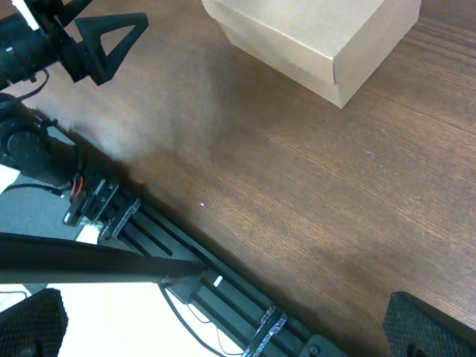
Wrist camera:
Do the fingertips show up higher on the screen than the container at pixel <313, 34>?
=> No.
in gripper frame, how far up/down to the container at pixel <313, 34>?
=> Go 6.7 cm up.
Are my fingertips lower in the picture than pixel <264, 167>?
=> Yes.
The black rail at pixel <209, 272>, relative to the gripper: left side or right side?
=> The black rail at pixel <209, 272>? left.
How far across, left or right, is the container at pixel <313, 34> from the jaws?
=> Roughly 7.9 cm right.
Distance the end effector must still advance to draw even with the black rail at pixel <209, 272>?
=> Roughly 23.2 cm ahead of the tips.
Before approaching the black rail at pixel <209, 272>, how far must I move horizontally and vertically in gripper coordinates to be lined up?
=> You'd move 2.1 cm left and 18.0 cm down.
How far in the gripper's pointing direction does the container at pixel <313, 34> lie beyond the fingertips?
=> 27.0 cm ahead.
